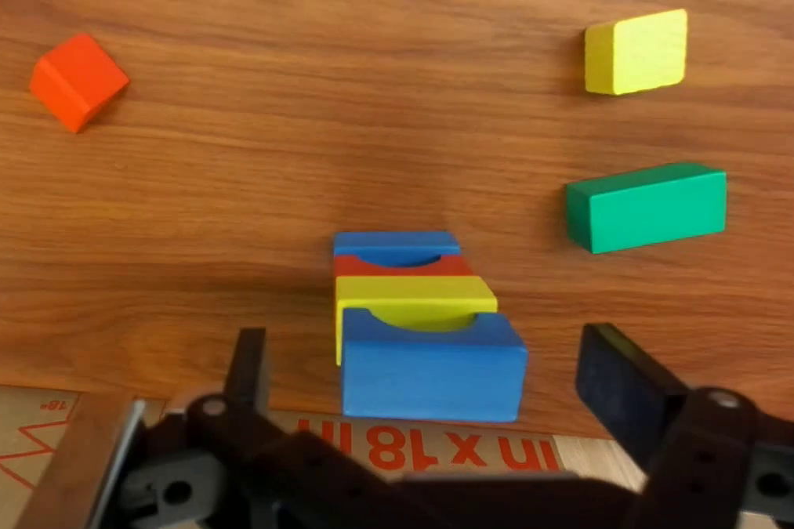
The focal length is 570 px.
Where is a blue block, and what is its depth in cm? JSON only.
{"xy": [434, 379], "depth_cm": 19.2}
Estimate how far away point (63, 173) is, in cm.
29.1
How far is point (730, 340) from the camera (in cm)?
31.5
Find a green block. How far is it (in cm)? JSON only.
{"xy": [658, 211], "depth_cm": 26.2}
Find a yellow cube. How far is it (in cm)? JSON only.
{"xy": [646, 55], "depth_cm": 23.7}
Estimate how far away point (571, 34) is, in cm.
26.2
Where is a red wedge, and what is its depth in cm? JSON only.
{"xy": [79, 81], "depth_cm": 25.8}
